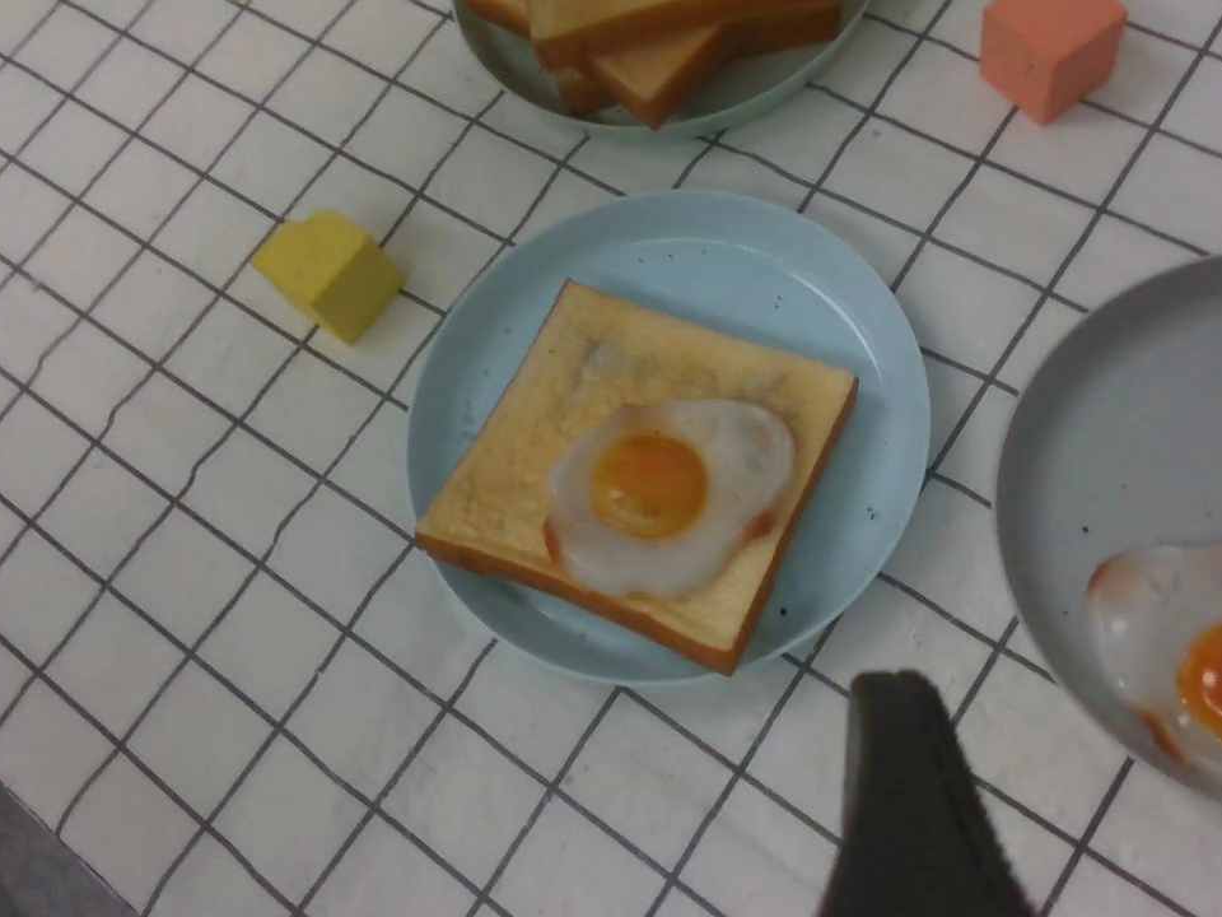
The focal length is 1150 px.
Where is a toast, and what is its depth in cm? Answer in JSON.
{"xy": [616, 354], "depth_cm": 41.5}
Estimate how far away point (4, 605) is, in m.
0.451
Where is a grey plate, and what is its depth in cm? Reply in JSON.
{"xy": [1155, 456], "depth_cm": 38.2}
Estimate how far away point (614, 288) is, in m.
0.448
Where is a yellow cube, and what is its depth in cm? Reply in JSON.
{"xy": [322, 263], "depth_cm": 44.0}
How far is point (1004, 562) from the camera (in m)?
0.363
